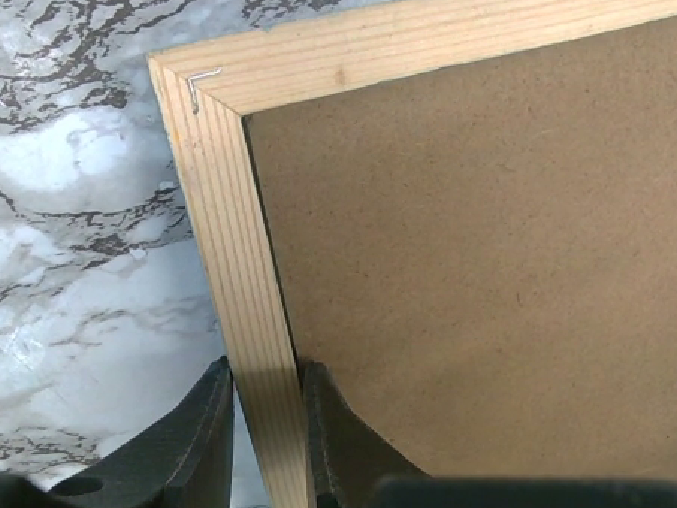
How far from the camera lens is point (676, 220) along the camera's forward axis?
6.56 inches

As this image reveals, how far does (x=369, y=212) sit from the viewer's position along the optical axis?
141 millimetres

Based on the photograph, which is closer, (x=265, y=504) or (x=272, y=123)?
(x=265, y=504)

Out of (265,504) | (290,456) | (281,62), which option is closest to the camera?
(265,504)

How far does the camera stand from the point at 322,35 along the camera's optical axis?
119 millimetres

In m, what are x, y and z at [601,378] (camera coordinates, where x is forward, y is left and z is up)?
(0.178, -0.078, -0.038)

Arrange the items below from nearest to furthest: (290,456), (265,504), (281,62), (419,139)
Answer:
(265,504)
(290,456)
(281,62)
(419,139)

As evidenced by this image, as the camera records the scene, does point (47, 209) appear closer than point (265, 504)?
No

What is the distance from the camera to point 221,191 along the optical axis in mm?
123

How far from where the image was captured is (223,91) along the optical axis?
0.384 ft

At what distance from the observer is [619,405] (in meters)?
0.183

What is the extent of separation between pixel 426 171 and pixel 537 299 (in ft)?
0.165

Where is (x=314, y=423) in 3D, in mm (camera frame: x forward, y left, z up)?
(101, 4, -30)

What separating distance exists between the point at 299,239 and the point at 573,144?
72mm

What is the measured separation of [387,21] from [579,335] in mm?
103

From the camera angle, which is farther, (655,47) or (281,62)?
(655,47)

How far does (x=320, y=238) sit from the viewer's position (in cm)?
13.9

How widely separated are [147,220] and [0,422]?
65mm

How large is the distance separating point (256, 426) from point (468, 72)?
0.091 metres

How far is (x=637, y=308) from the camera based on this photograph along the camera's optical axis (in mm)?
173

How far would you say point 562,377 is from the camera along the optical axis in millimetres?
173

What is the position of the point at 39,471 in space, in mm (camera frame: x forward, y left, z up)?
(147, 80, -58)

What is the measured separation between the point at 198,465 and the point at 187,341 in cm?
7.0
